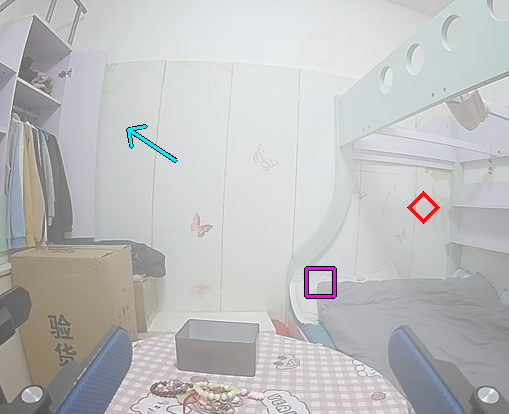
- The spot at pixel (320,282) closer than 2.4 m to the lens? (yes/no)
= yes
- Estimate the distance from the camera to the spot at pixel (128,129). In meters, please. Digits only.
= 1.68
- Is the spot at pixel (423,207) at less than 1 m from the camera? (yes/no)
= no
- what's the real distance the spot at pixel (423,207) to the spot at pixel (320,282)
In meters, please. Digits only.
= 0.87
